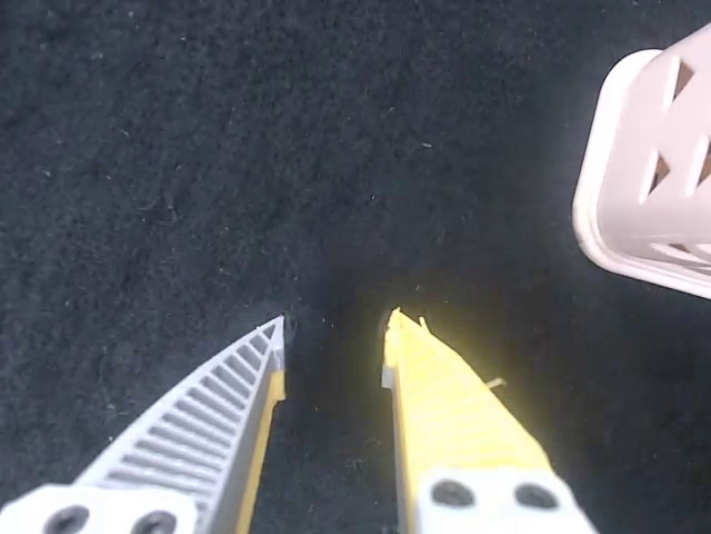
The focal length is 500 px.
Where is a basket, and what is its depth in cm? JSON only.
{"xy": [644, 167], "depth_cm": 13.8}
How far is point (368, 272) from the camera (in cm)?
15.2
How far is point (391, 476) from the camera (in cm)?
15.4
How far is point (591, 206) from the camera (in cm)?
15.6
